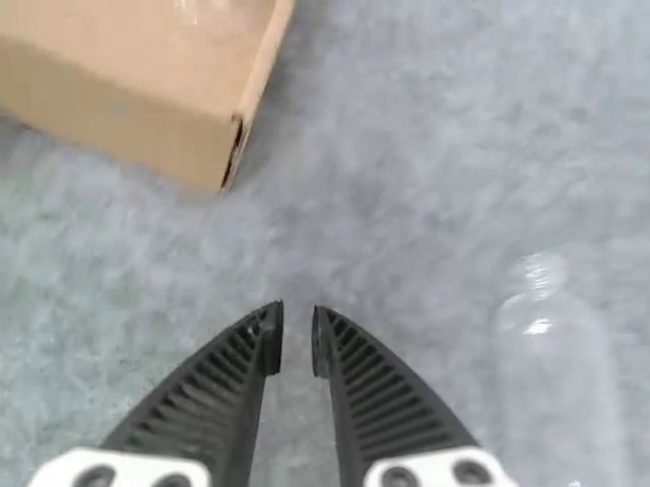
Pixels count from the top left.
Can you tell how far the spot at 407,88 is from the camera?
22.3cm
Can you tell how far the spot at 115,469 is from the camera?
7.3cm
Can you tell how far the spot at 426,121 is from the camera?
22.1cm
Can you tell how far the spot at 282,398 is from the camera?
16.6cm
